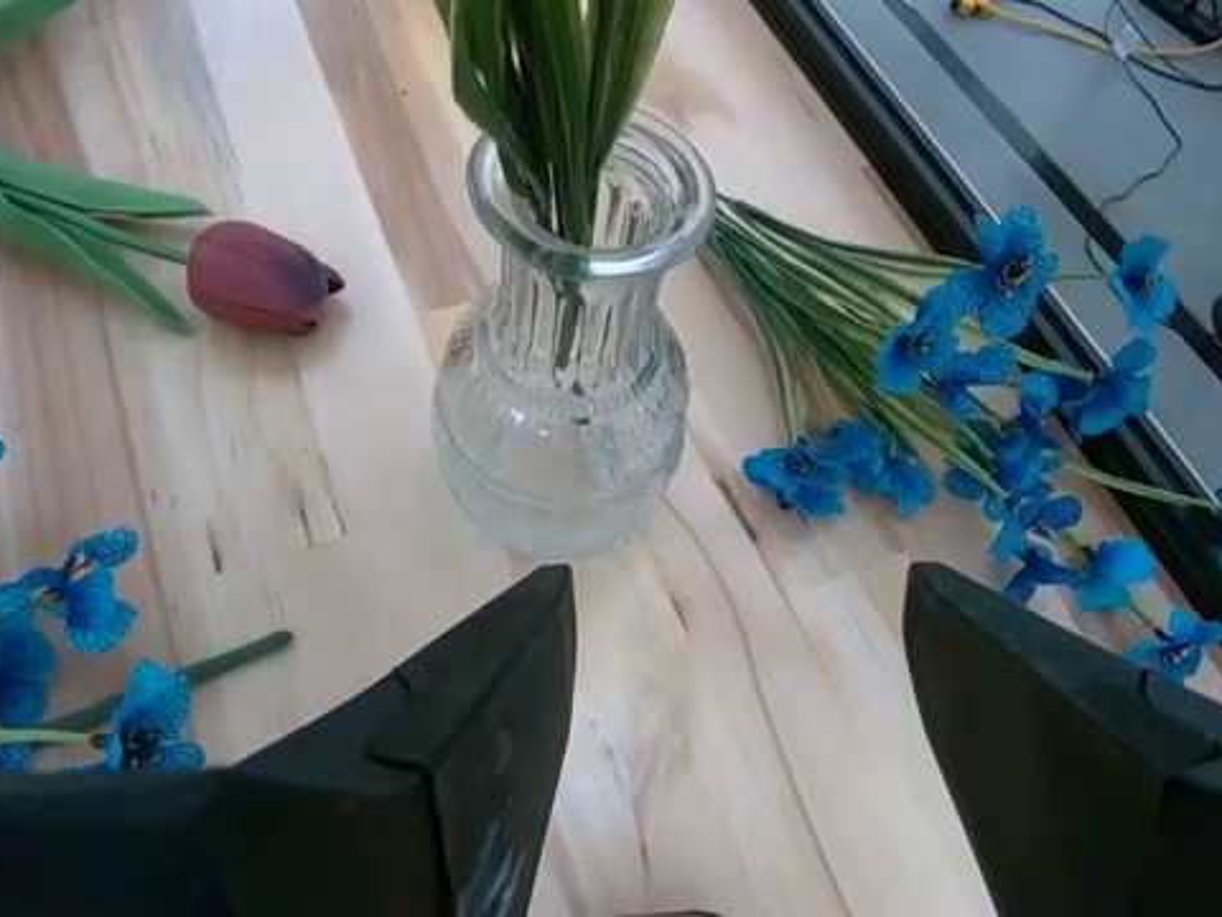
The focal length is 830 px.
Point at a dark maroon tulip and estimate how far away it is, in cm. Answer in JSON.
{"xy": [260, 284], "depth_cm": 27.4}
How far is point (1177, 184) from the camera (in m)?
1.928
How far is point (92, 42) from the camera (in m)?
0.342
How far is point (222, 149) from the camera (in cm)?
32.7
